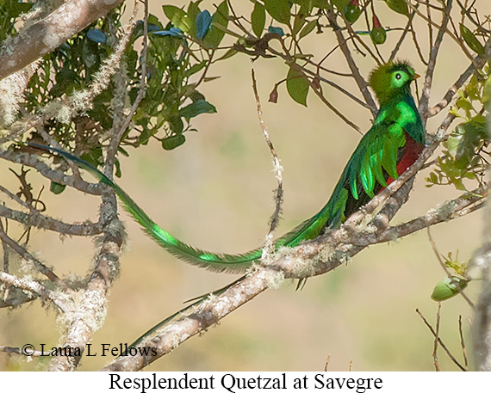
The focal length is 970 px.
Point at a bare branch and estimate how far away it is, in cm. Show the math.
Location: (275, 167)
Edge pixels: (252, 69), (273, 249)
Apparent size = √((273 − 252)² + (249 − 69)²) = 181 px
True size ≈ 27.2 cm
Depth = focal length × true size ÷ apparent size = 970 × 27.2 ÷ 181 = 145.8 cm
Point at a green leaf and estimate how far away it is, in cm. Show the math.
Location: (297, 86)
Edge pixels: (290, 67), (302, 104)
Apparent size = √((302 − 290)² + (104 − 67)²) = 39 px
True size ≈ 7.2 cm
Depth = focal length × true size ÷ apparent size = 970 × 7.2 ÷ 39 = 179.1 cm
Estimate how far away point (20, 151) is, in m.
1.683
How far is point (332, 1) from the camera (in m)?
1.622
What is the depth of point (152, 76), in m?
1.653
